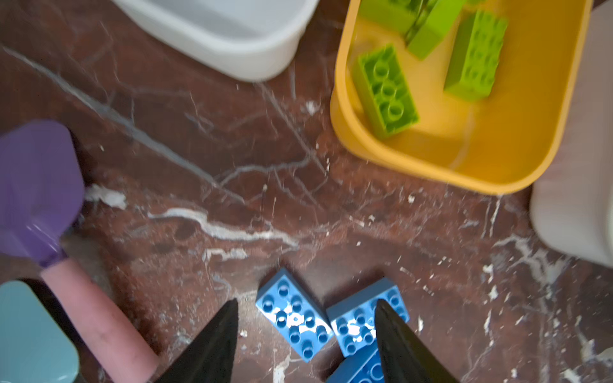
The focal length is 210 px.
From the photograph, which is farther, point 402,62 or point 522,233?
point 522,233

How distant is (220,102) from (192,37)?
6.6cm

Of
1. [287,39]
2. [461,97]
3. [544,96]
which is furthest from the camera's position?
[461,97]

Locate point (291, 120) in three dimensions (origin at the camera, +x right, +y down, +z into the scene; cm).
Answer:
(-1.3, -5.8, 19.1)

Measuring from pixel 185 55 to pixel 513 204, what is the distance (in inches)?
13.30

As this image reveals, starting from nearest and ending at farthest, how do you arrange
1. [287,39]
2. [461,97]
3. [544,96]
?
[287,39]
[544,96]
[461,97]

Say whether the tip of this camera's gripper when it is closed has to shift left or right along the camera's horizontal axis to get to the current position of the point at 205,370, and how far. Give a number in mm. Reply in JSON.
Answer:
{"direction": "left", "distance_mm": 30}

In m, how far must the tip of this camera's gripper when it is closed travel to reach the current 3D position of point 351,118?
0.10

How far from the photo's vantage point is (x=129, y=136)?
0.576ft

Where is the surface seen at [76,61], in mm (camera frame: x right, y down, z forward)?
(-182, -96, 170)

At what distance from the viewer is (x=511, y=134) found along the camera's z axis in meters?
0.17

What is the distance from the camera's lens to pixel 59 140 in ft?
0.53

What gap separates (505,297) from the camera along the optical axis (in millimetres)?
220

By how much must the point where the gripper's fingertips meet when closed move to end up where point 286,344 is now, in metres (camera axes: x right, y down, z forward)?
(-0.017, 0.078, 0.098)

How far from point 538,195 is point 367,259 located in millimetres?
177

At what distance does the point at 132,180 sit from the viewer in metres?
0.18

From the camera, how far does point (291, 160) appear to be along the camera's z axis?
0.19m

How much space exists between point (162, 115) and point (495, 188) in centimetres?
25.3

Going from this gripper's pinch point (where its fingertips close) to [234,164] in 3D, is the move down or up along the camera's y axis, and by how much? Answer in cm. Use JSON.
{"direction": "up", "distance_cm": 7.1}

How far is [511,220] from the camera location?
0.22 metres

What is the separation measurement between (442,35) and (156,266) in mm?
291

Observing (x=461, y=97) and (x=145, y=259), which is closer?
(x=145, y=259)

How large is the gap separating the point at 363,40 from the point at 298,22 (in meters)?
0.10

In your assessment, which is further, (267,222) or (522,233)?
(522,233)

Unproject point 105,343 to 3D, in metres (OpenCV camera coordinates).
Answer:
(-0.139, 0.099, 0.149)

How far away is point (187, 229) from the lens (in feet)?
0.59

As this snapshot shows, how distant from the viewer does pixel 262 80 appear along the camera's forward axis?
0.19 m
